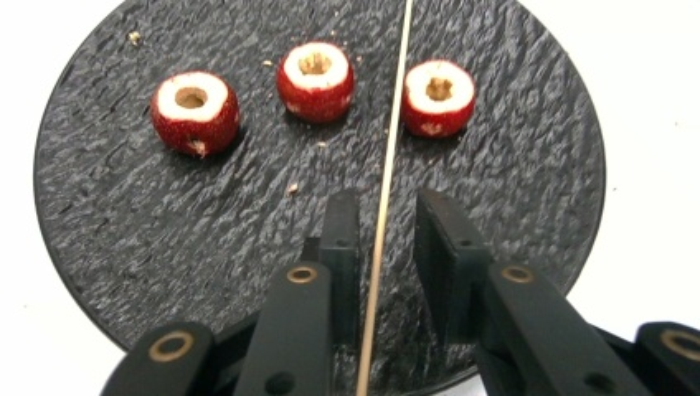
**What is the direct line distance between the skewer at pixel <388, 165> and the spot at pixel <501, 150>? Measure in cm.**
4.5 cm

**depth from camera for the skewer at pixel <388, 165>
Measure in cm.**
14.0 cm

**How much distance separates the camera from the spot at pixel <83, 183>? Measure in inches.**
4.8 in

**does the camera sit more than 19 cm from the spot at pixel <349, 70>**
no

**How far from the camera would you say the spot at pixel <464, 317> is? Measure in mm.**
75 mm

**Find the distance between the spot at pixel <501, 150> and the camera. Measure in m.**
0.142 m

